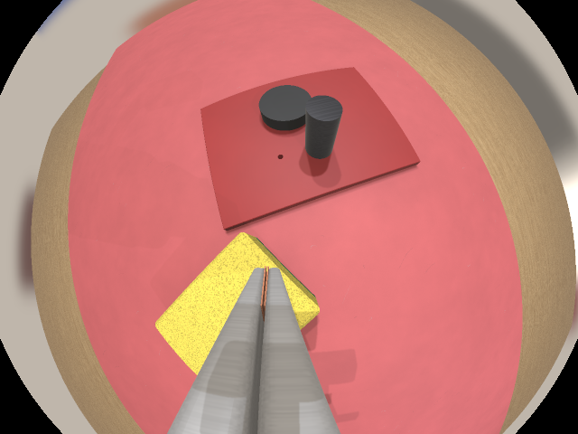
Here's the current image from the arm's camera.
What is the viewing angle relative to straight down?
~12°

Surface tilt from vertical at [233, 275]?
~90°

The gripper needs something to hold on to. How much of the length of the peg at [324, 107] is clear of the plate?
~0.05 m

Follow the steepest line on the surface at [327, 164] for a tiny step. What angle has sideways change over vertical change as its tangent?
~90°

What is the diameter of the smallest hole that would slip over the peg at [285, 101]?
~0.05 m

